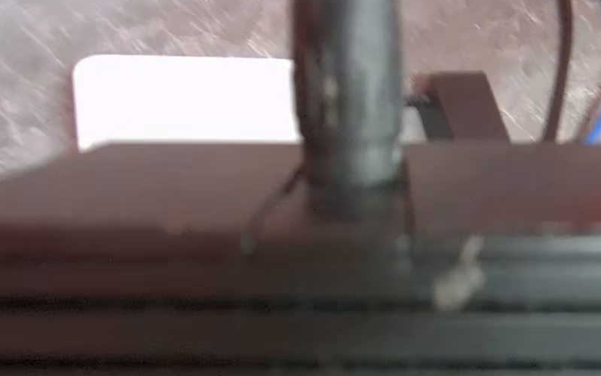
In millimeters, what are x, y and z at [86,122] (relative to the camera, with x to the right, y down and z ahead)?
(-81, -21, 232)

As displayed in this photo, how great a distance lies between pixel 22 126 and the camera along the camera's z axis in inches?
9.94

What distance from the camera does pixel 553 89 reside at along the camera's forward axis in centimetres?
31.8

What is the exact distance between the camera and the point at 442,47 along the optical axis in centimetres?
31.8

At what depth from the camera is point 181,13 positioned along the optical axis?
296mm

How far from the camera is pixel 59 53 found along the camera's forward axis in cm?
27.2

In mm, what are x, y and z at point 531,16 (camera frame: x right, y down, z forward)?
(159, -108, 346)

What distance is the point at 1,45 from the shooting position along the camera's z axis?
27.0 centimetres

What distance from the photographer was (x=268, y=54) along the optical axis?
293 mm

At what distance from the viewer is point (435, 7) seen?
33.2 cm

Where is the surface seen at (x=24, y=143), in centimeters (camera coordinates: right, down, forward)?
(-11.2, -1.4, 24.9)

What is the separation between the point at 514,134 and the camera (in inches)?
11.65
